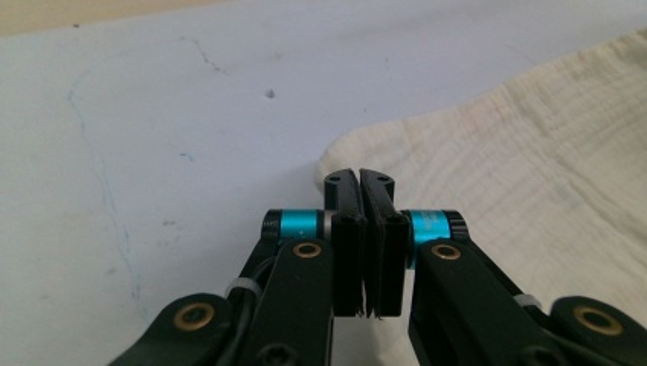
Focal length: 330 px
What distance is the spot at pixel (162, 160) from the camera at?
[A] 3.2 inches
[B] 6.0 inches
B
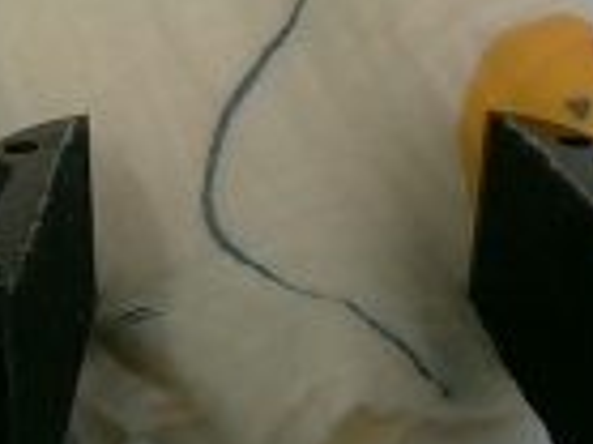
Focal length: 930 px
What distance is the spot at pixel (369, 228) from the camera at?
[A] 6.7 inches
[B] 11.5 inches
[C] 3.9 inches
C
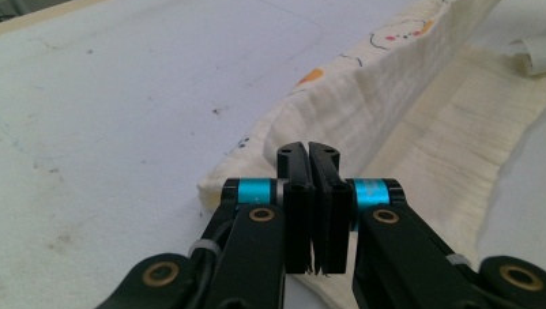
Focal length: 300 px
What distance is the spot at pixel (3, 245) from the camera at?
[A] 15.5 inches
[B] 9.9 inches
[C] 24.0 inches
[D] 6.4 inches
D
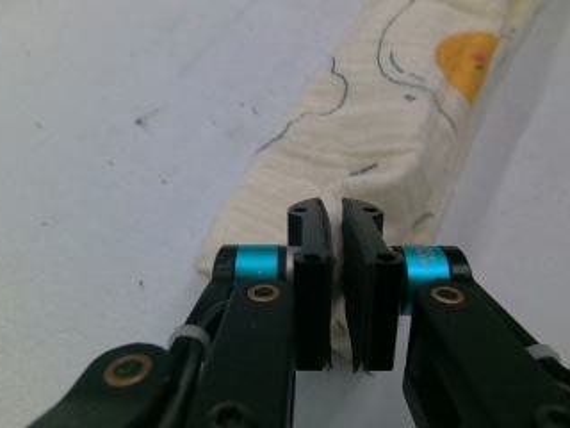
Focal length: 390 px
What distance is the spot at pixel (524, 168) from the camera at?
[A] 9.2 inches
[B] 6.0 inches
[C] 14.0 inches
B
